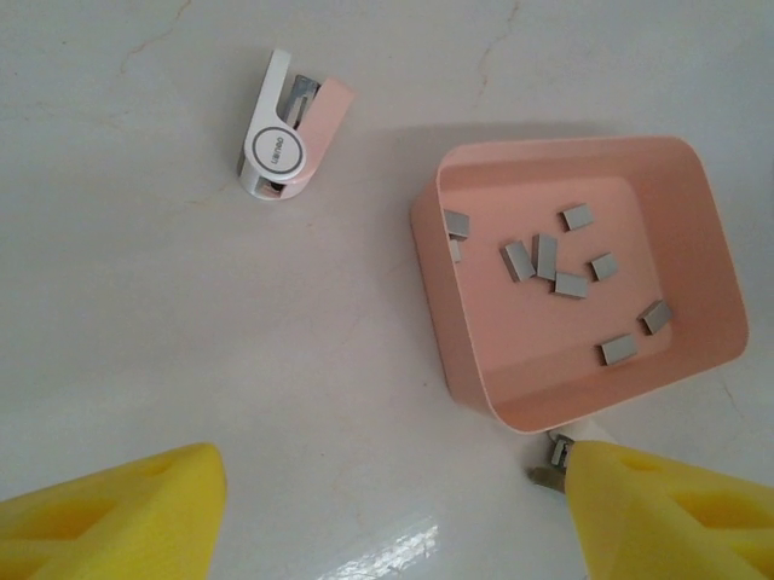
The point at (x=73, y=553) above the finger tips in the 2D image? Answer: no
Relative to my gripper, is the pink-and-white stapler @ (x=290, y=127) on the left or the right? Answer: left
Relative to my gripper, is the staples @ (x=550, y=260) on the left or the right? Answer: right
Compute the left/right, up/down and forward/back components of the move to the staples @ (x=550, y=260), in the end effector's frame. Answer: right: 3.5 inches, down: 1.1 inches, forward: 7.0 inches
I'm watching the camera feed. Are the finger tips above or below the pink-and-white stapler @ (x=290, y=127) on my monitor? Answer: below
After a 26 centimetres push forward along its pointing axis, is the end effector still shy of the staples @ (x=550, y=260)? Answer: no
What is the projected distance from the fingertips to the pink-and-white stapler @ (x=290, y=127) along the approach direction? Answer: 5.8 inches
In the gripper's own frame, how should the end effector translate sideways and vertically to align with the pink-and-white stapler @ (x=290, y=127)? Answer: left: 1.8 inches, up: 1.8 inches
